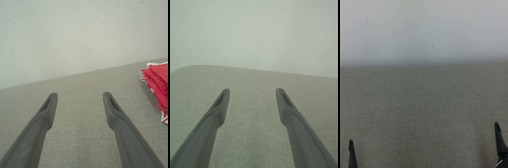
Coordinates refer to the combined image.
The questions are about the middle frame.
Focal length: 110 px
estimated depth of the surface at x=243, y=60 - 65cm
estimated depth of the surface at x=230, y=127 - 22cm
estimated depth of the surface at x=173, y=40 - 62cm
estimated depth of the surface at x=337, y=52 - 60cm
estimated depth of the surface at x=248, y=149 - 19cm
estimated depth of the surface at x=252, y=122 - 23cm
